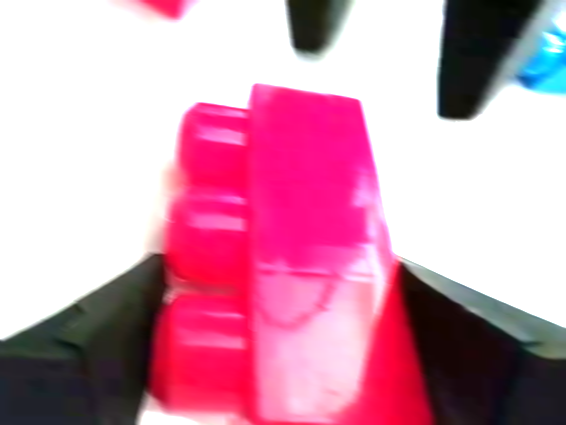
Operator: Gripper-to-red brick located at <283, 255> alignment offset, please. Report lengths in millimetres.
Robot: right 1 mm / up 14 mm
